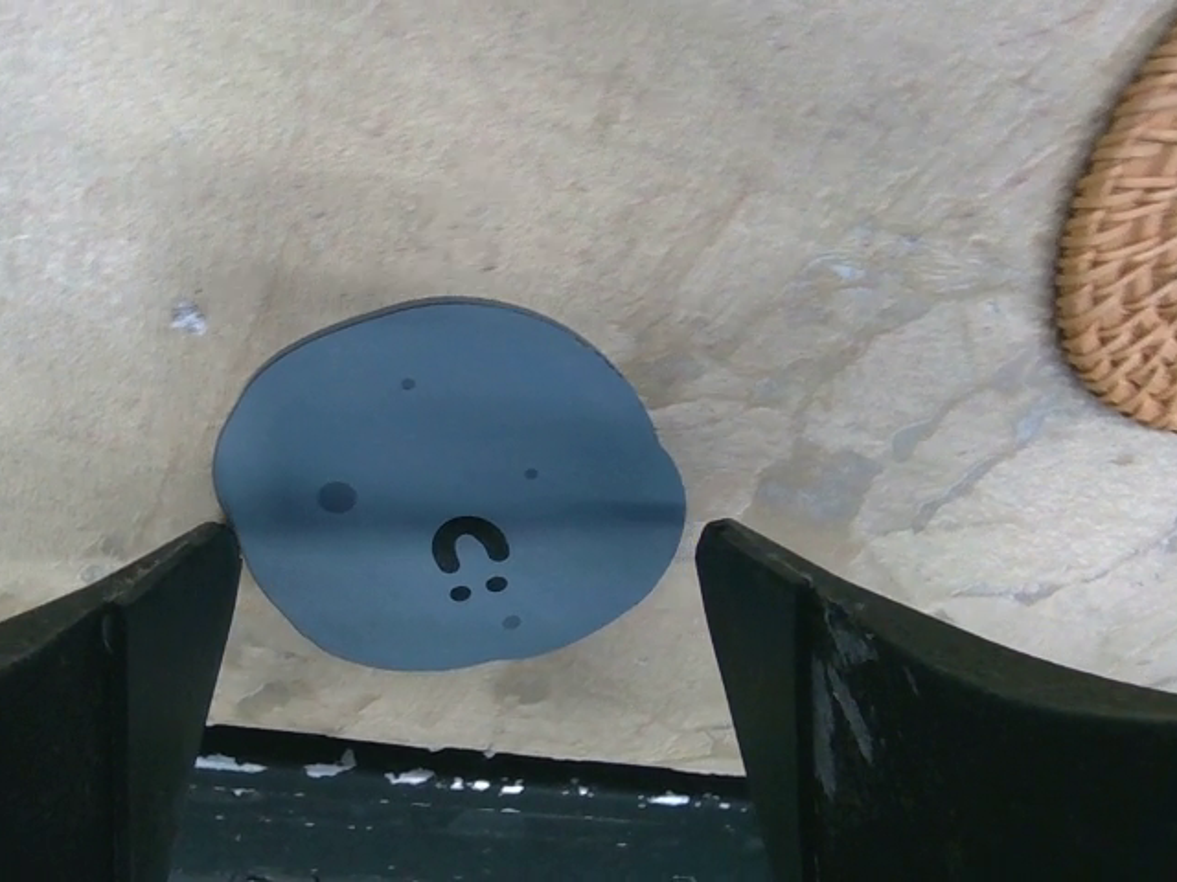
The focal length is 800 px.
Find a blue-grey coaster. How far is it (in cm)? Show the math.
Position in the image: (451, 482)
Edge pixels: (255, 581), (635, 392)
Size in the image = sqrt((635 - 255)^2 + (581 - 392)^2) = 424 px
Actual size ≈ 8.0 cm
Depth = focal length * actual size / size in the image = 800 * 8.0 / 424 = 15.1 cm
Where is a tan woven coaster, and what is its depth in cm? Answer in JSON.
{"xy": [1163, 276], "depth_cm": 13.5}
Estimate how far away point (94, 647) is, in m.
0.094
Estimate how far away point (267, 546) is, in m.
0.149
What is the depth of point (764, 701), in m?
0.118
